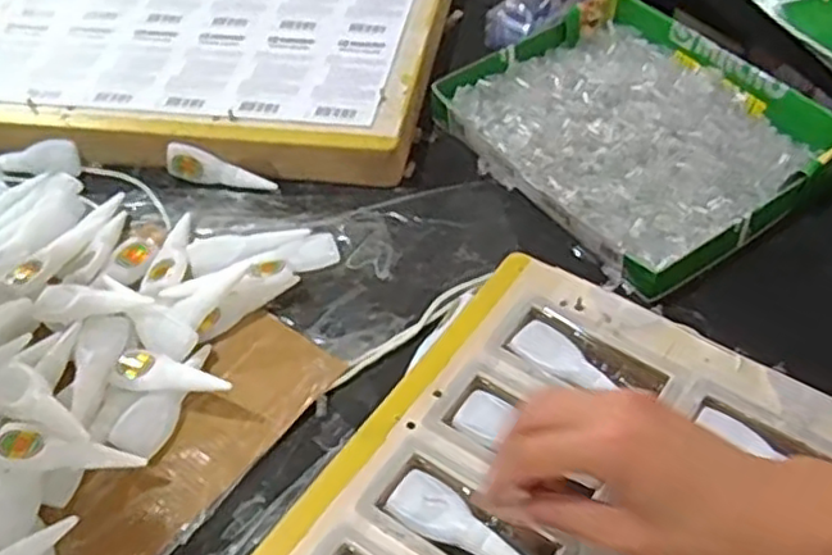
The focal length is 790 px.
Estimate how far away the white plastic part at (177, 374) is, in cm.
48.2
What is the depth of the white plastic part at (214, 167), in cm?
61.6
